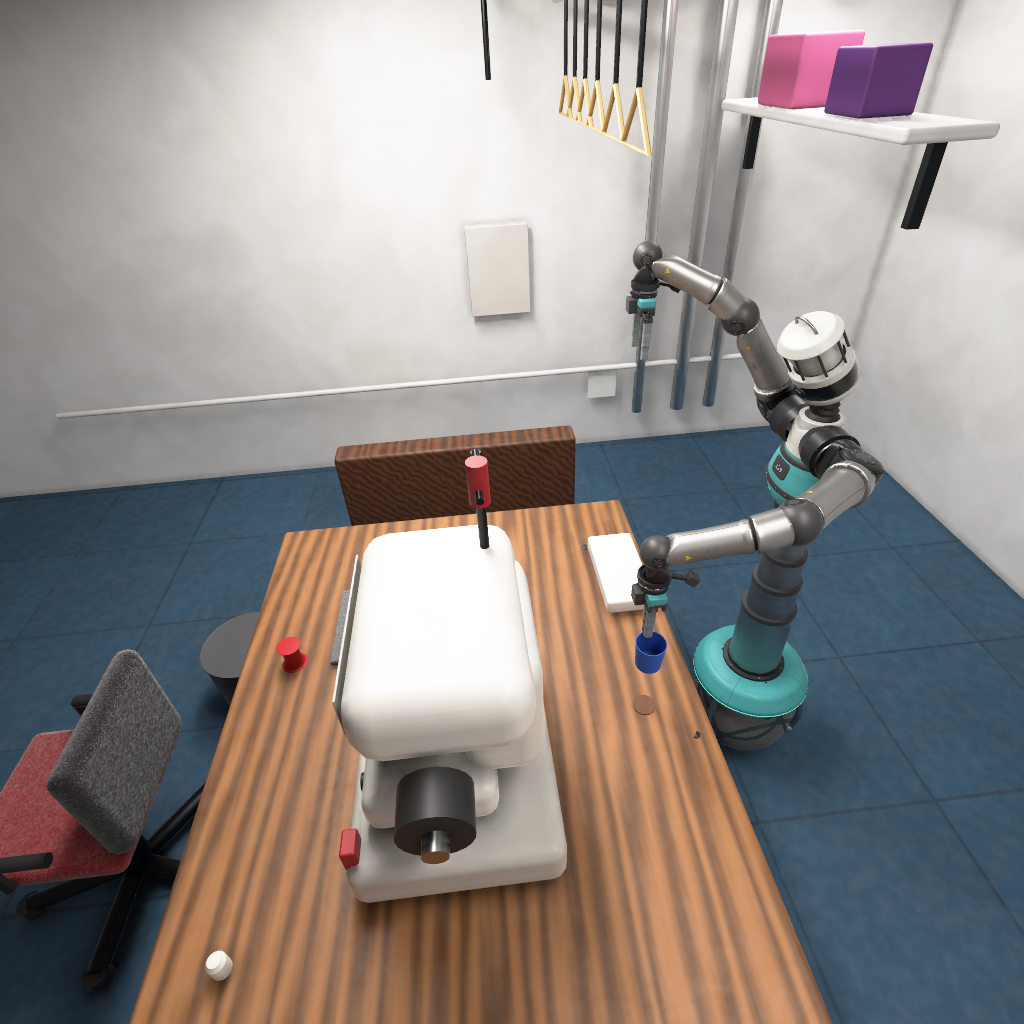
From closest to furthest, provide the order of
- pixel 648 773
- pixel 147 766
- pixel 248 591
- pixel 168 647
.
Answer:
1. pixel 648 773
2. pixel 147 766
3. pixel 168 647
4. pixel 248 591

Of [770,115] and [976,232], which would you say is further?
[976,232]

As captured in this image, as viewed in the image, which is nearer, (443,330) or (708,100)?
(708,100)

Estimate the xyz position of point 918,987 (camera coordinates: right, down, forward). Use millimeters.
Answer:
(1089, 1274, 1611)

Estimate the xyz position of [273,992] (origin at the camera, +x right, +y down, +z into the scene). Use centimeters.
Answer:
(-42.3, 85.2, 106.6)

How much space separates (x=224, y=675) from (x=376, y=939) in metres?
1.335

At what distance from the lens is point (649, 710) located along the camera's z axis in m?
1.474

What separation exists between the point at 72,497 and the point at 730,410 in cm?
414.4

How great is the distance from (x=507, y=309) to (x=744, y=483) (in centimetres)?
166.6

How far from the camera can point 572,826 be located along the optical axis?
4.160ft

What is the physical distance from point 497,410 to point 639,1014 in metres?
3.078

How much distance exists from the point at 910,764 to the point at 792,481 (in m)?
1.326

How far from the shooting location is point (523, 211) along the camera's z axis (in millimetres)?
3040

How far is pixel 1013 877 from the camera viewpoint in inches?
71.13

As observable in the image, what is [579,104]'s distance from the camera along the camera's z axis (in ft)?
7.136

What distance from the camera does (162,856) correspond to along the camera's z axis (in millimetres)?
1916

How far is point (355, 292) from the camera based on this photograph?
319.7cm

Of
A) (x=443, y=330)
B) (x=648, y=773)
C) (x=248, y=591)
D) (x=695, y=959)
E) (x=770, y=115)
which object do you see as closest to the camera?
(x=695, y=959)

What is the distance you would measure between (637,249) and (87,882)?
242.4cm

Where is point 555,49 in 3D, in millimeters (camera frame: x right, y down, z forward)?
(192, -2044, 2657)

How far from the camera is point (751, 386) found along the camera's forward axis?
3.774 meters

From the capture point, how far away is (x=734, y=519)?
3.210m

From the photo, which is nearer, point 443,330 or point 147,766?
point 147,766
